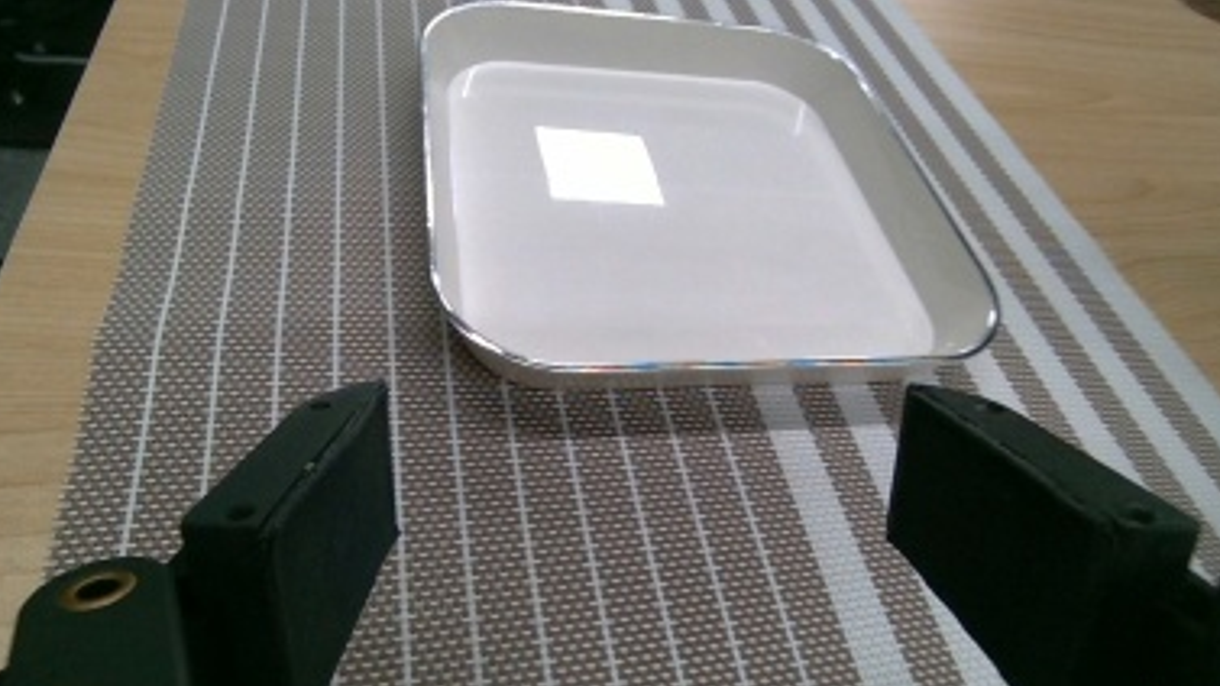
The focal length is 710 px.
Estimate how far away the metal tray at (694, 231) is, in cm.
21.8
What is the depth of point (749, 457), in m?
0.168
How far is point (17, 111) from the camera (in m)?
1.064
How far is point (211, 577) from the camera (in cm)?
6.4
